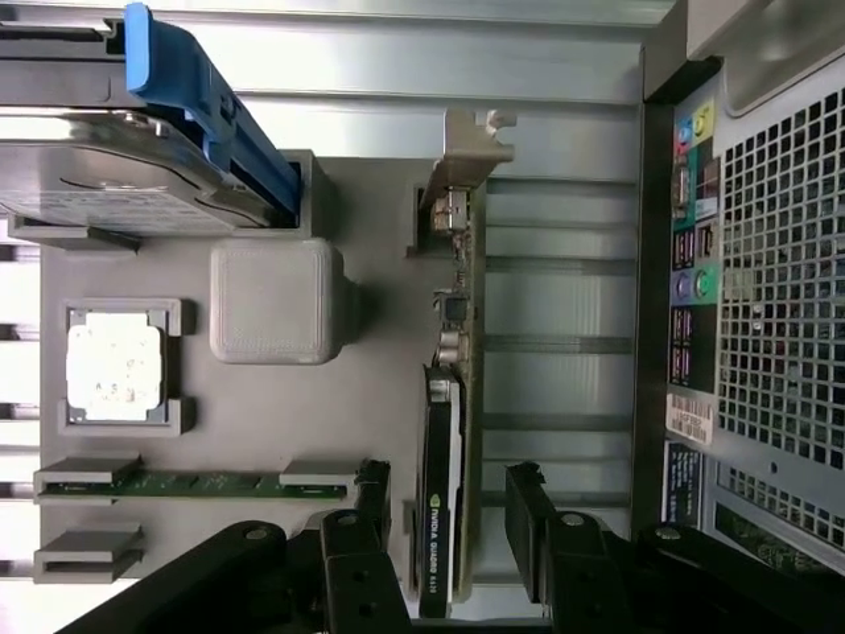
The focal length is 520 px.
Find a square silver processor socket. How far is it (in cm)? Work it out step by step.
Pixel: (122, 362)
Edge pixels: (126, 299), (126, 436)
Size in pixels = 436 - 299 = 137 px
Actual size ≈ 6.5 cm
Depth = focal length * actual size / size in pixels = 520 * 6.5 / 137 = 24.7 cm
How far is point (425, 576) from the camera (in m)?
0.185
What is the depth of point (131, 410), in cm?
24.1
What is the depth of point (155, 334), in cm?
24.0
